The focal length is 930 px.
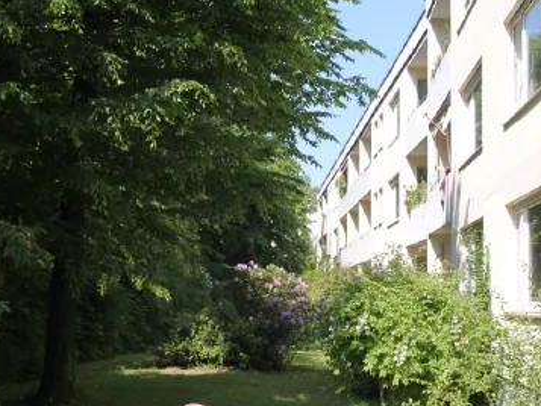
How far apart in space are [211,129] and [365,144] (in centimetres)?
3089

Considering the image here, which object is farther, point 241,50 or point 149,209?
point 149,209

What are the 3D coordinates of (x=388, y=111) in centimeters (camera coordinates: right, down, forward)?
(448, -347, 3481)

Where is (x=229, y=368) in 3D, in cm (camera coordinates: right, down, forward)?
(-103, 426, 2432)

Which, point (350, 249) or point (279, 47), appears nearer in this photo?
point (279, 47)

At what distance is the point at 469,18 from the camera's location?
17042 millimetres

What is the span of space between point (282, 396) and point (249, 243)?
1704 cm

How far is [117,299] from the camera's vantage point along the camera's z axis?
25835 mm

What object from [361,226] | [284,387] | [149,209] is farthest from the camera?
[361,226]

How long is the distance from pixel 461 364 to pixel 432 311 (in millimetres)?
4914

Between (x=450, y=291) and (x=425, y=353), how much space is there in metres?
1.08

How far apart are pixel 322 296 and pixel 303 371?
203 cm

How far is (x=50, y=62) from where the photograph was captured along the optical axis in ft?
41.4

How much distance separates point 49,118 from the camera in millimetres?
11824

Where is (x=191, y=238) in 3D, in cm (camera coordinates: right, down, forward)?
(-165, 75, 2000)

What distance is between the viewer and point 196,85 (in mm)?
11637

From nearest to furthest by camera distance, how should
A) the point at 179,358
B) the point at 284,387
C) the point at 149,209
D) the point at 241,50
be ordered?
the point at 241,50
the point at 149,209
the point at 284,387
the point at 179,358

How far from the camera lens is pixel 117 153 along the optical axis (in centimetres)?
1346

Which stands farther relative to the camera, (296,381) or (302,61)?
(296,381)

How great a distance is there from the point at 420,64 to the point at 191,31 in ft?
55.9

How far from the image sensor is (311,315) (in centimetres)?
2470

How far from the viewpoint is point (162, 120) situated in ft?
40.2

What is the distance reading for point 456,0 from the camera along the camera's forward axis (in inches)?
754
